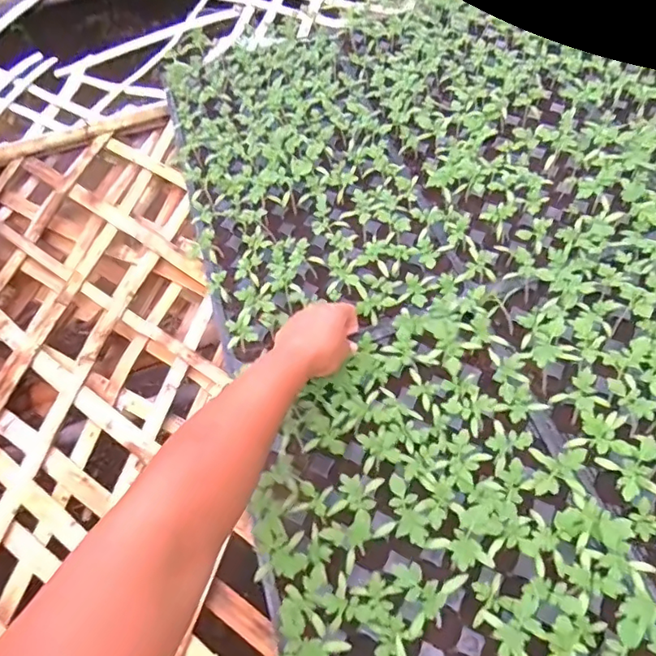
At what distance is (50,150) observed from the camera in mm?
885

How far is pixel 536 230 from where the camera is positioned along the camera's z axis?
597 mm

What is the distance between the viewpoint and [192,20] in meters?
1.150

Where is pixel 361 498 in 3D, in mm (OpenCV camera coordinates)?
(28, 141, 444)

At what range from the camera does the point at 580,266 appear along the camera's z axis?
0.591 meters

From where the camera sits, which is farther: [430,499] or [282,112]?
[282,112]

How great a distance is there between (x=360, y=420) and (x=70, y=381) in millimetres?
364

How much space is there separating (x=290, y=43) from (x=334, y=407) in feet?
1.949

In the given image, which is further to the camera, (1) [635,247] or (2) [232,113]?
(2) [232,113]

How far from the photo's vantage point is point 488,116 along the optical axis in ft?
2.279

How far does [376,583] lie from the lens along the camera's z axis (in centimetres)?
41.3

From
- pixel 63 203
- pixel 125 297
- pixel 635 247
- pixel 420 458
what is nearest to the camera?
pixel 420 458

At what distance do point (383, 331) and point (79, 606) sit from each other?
38.6 cm

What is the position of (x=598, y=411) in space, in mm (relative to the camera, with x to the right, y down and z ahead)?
(231, 71, 459)

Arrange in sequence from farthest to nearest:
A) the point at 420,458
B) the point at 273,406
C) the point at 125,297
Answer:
the point at 125,297, the point at 420,458, the point at 273,406

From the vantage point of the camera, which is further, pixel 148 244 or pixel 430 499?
pixel 148 244

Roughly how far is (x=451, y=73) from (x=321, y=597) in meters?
0.689

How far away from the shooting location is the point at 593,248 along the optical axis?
0.588 m

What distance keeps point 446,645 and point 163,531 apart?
0.266 m

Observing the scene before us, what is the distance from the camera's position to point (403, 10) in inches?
32.42

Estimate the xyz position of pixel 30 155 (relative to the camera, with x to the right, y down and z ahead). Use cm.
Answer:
(-48.0, -27.8, 86.8)

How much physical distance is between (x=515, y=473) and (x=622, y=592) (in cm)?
10.5

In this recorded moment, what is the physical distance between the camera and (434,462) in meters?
0.461
